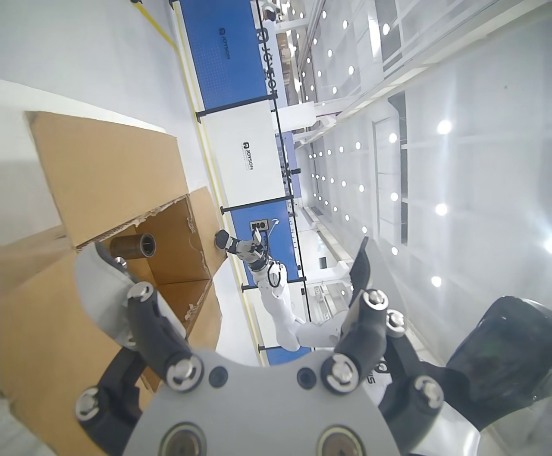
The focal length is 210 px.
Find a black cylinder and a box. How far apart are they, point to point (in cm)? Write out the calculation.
Black cylinder: pixel (136, 246), depth ~ 40.4 cm
Box: pixel (115, 179), depth ~ 22.9 cm
Difference across the image ~ 12.1 cm
Depth difference = 40.4 - 22.9 = 17.5 cm
Straight-line distance = sqrt(difference across the image**2 + depth difference**2) = sqrt(12.1**2 + 17.5**2) = 21.3 cm
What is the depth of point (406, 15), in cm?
328.4
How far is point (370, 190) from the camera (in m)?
5.719
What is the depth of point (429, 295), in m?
4.459
